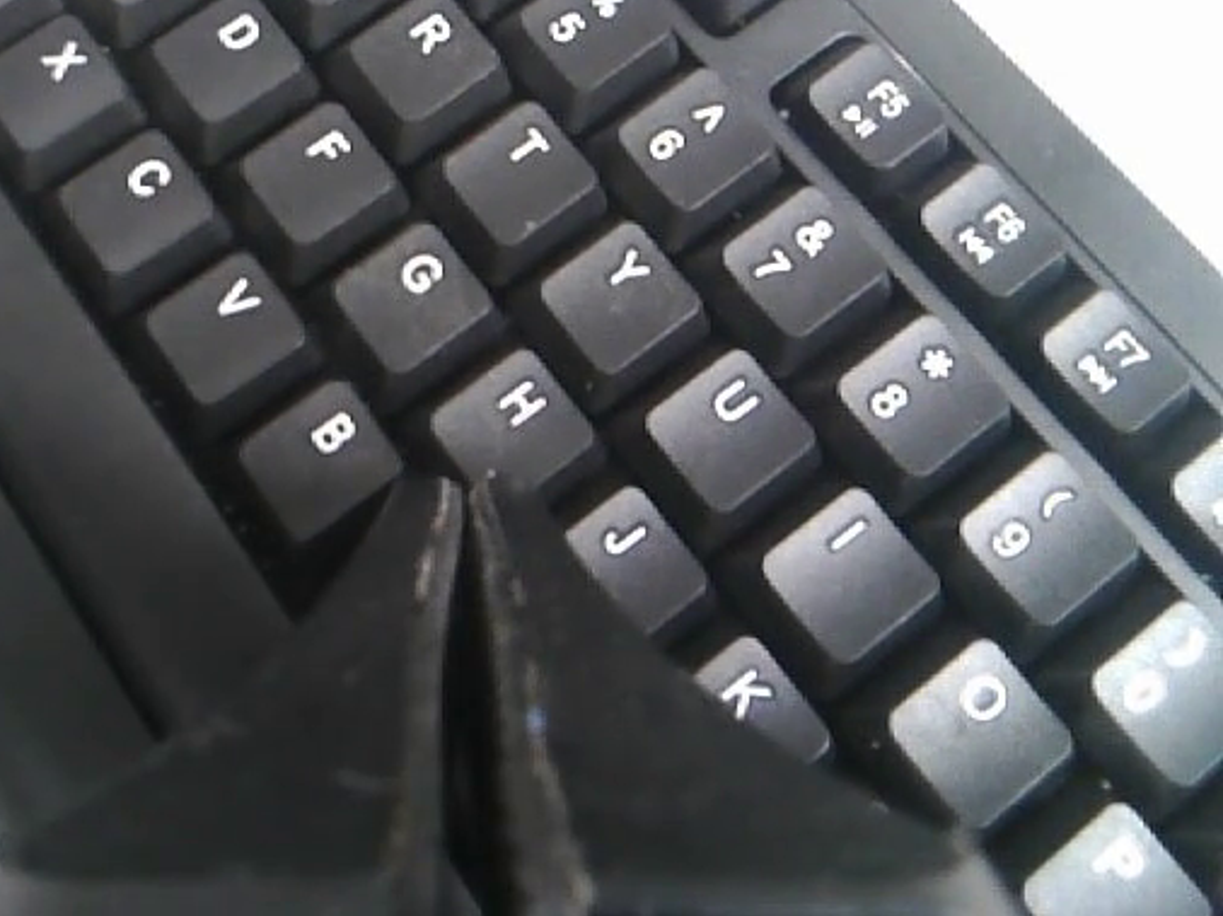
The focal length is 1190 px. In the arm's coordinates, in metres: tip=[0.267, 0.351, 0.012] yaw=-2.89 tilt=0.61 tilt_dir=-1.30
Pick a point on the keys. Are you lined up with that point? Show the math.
Keys: pixel (402, 124)
Where the gripper would land if lowered vertically: (463, 625)
Gap right in the picture ≈ -0.008 m
Gap up in the picture ≈ 0.057 m
Picture right, in the arm's axes = (cos(yaw), sin(yaw)) = (cos(-2.89), sin(-2.89)) = (-0.969, -0.249)
Picture up, in the arm's axes = (-sin(yaw), cos(yaw)) = (0.249, -0.969)
Move = gap right · picture right + gap up · picture up = -0.008 · (-0.969, -0.249) + 0.057 · (0.249, -0.969) = (0.022, -0.053) m
Target = tip + move = (0.267, 0.351) + (0.022, -0.053) = (0.289, 0.298) m
Distance to move = √(0.022² + (-0.053)²) = 0.057 m
Lined up (within 0.02 m)? 0.057 ≥ 0.02, so no
